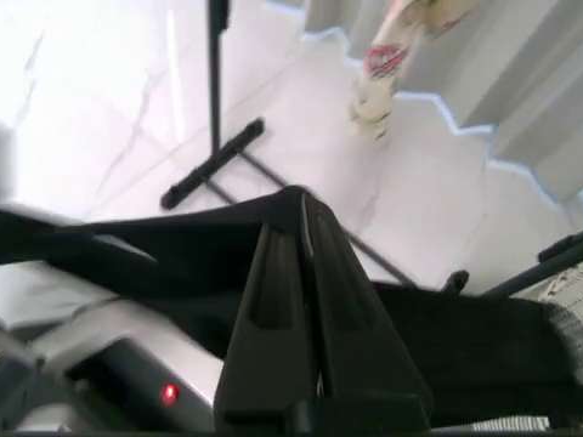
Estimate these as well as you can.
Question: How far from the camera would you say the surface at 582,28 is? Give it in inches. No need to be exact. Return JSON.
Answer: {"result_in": 32}

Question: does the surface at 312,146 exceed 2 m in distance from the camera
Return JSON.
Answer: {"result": false}

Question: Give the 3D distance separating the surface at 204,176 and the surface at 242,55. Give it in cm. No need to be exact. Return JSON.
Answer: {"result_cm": 50}

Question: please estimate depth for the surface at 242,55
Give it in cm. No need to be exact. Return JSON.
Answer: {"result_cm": 131}

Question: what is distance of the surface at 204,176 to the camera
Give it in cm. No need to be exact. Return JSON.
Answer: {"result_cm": 108}

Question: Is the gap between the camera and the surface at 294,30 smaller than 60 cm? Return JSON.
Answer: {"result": false}

